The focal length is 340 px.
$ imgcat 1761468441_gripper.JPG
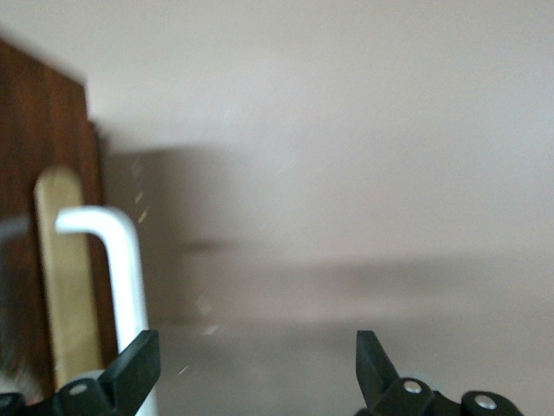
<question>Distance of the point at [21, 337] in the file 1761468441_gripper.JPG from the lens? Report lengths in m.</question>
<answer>The point at [21, 337] in the file 1761468441_gripper.JPG sits 0.144 m from the camera.</answer>
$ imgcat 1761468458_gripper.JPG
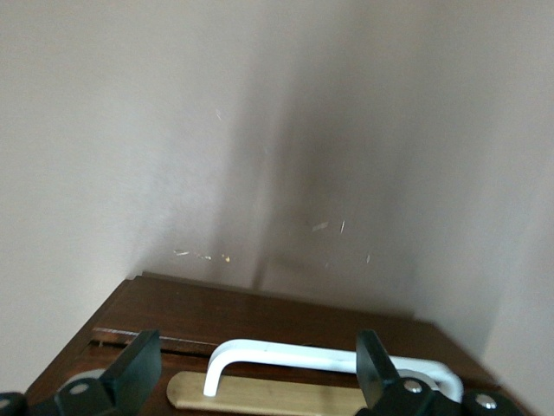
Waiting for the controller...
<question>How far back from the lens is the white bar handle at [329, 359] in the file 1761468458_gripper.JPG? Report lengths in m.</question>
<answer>The camera depth at the white bar handle at [329, 359] in the file 1761468458_gripper.JPG is 0.200 m.</answer>
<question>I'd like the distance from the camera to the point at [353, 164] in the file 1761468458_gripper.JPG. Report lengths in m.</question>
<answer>The point at [353, 164] in the file 1761468458_gripper.JPG is at a depth of 0.344 m.</answer>
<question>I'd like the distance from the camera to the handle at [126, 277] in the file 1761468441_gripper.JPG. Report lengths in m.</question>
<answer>From the look of it, the handle at [126, 277] in the file 1761468441_gripper.JPG is 0.160 m from the camera.</answer>
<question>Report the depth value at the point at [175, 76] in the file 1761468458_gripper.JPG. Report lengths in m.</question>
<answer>The point at [175, 76] in the file 1761468458_gripper.JPG appears at a camera distance of 0.305 m.</answer>
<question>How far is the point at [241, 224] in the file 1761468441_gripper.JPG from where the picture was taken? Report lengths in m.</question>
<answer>Measured from the camera, the point at [241, 224] in the file 1761468441_gripper.JPG is 0.312 m away.</answer>
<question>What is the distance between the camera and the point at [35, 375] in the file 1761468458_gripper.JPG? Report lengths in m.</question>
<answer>From the lens, the point at [35, 375] in the file 1761468458_gripper.JPG is about 0.331 m away.</answer>
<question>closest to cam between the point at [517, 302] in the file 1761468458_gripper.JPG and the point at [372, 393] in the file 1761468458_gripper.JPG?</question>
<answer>Comparing how far the point at [517, 302] in the file 1761468458_gripper.JPG and the point at [372, 393] in the file 1761468458_gripper.JPG are from the camera, the nearer is the point at [372, 393] in the file 1761468458_gripper.JPG.</answer>
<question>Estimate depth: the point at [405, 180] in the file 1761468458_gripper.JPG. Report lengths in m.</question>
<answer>Looking through the camera, the point at [405, 180] in the file 1761468458_gripper.JPG is about 0.355 m away.</answer>
